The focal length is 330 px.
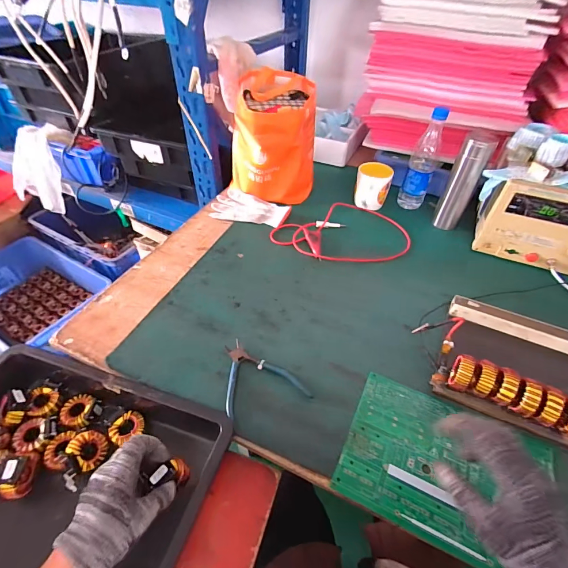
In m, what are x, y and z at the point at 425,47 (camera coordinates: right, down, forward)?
(0.342, -0.570, 0.817)

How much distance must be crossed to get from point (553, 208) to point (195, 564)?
79.7 centimetres

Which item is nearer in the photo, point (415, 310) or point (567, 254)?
point (415, 310)

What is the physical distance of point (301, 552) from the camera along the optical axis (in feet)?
1.604

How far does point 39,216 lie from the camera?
5.052ft

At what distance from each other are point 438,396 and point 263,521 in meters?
0.302

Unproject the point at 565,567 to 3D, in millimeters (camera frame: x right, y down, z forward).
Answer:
(214, 216, 240)

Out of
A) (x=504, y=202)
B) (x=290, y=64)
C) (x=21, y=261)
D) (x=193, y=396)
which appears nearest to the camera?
(x=193, y=396)

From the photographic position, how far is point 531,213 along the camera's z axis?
0.641m

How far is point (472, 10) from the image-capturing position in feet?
2.457

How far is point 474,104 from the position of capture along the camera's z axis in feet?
2.748

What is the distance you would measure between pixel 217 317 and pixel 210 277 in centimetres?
10.2

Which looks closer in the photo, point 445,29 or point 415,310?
point 415,310

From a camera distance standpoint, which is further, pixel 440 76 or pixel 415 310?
pixel 440 76

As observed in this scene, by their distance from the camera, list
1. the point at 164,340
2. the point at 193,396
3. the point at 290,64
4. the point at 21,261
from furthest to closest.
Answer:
the point at 21,261
the point at 290,64
the point at 164,340
the point at 193,396

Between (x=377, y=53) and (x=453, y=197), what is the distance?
43.5 centimetres

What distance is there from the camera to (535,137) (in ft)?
2.202

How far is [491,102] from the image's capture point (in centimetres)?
81.9

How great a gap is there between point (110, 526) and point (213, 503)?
0.150 m

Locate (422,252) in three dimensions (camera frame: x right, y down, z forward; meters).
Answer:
(0.303, -0.066, 0.720)

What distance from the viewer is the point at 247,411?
0.453 meters

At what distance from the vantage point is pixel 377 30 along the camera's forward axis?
0.825m

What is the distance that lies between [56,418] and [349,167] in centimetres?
93.1
